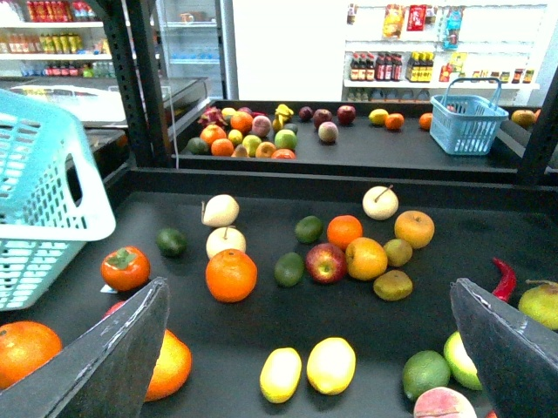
1. How far into the scene is the spot at (288, 126), counting from the camera? A rough figure will do.
approximately 162 cm
2. Of the spot at (258, 269) and the spot at (166, 175), which one is farther from the camera?
the spot at (166, 175)
3. Does the spot at (251, 242) appear closer to the camera than the spot at (418, 130) in this picture? Return a boolean.
true
